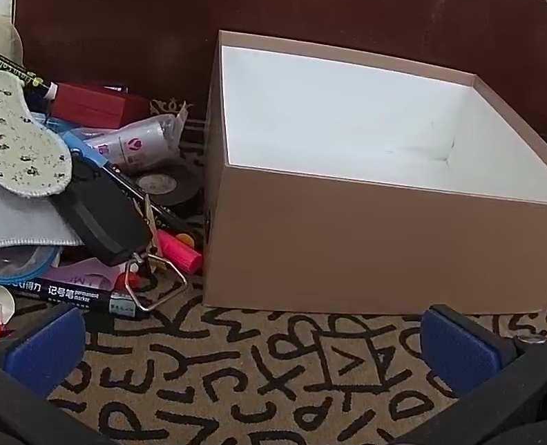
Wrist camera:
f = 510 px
| d(the brown cardboard container near (387, 235), the point at (283, 283)) | 7.7 centimetres |
| distance camera to the brown cardboard container near (387, 235) | 33.2 centimetres |
| closest to lens, the point at (514, 1) or the point at (283, 283) | the point at (283, 283) |
| the point at (335, 57)–the point at (514, 1) distance | 23.2 centimetres |
| camera-to-point at (296, 337) distance | 35.3 centimetres |
